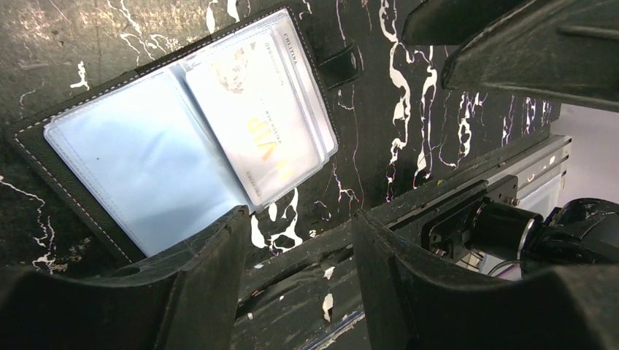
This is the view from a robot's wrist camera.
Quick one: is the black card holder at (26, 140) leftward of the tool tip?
Yes
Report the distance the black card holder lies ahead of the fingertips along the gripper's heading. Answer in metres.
About 0.011 m
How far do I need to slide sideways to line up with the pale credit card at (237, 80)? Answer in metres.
0.033 m left
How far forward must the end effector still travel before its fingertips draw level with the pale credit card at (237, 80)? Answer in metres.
About 0.067 m
